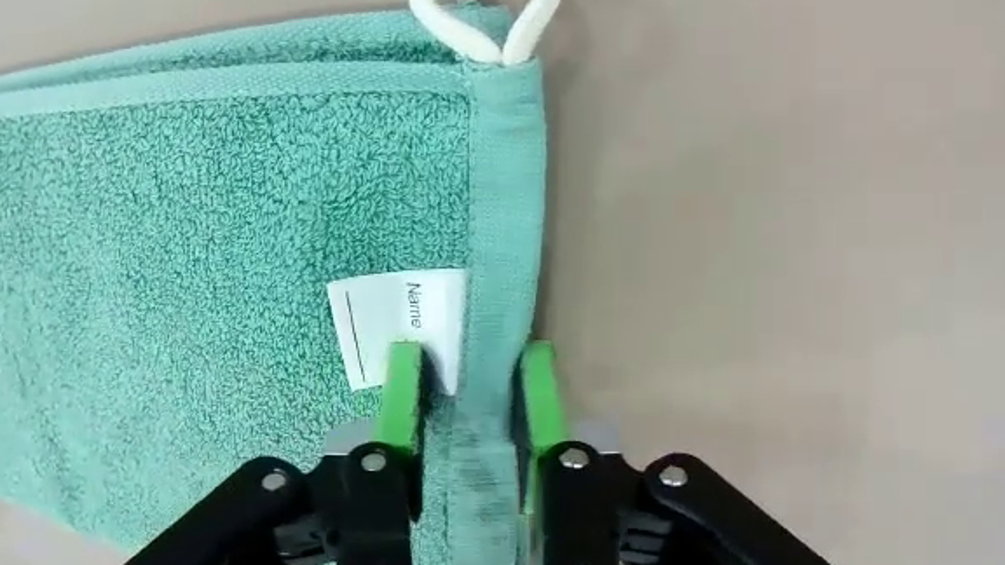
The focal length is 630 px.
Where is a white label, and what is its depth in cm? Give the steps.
Pixel: (379, 311)
Edges: (337, 331), (461, 331)
Size in pixels = 461 - 337 = 124 px
Physical size ~ 2.9 cm
Depth = focal length * physical size / size in pixels = 630 * 2.9 / 124 = 14.7 cm
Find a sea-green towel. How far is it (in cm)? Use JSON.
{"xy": [128, 224], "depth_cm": 15.0}
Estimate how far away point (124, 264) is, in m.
0.15
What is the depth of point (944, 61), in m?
0.12
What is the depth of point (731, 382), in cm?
14.8
